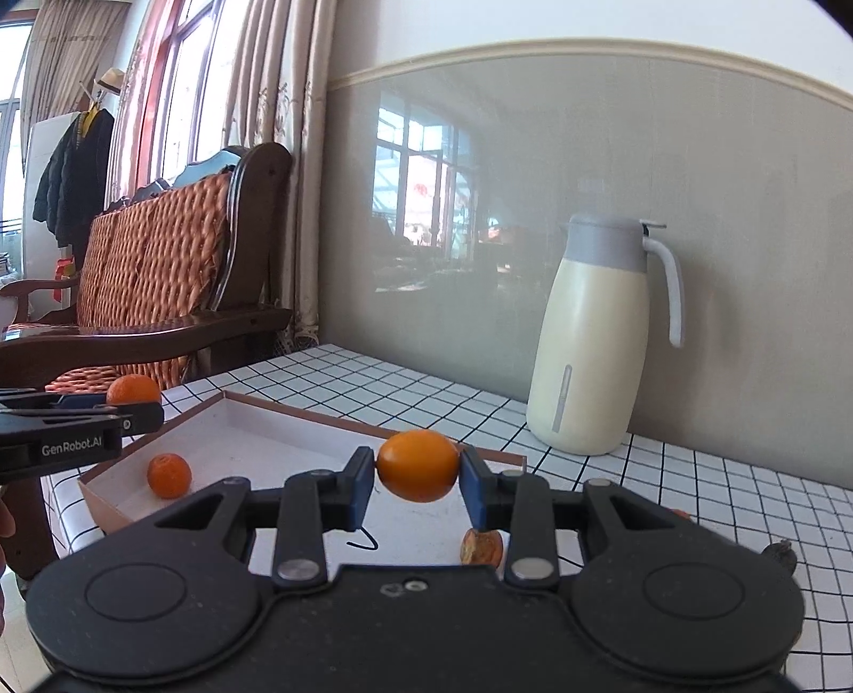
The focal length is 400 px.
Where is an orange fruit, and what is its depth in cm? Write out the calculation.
Pixel: (416, 462)
Edge pixels: (409, 500), (425, 430)
Size in pixels = √((425 - 409)² + (500 - 430)²) = 72 px
Actual size ≈ 2.5 cm
Depth = focal length · actual size / size in pixels = 400 · 2.5 / 72 = 13.9 cm
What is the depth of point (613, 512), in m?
0.072
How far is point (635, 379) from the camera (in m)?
0.410
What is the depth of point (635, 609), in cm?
4.3
